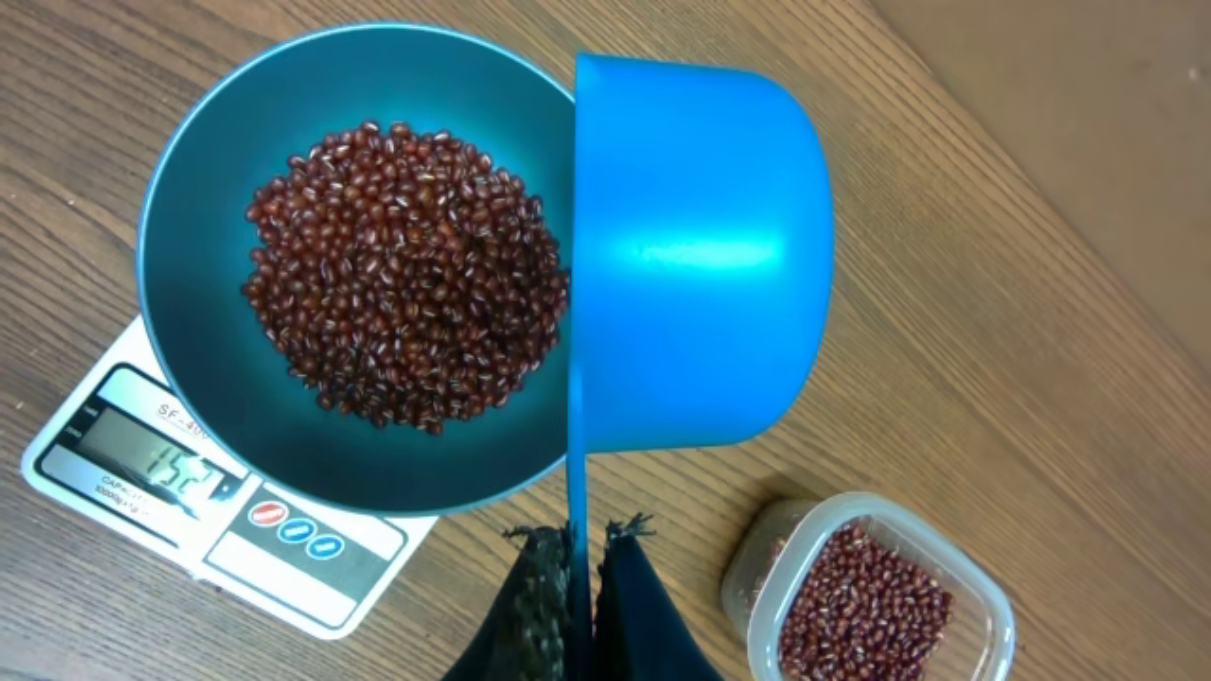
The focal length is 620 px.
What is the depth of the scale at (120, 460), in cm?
25.7
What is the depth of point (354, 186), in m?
0.242
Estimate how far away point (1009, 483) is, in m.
0.435
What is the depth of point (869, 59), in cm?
39.3
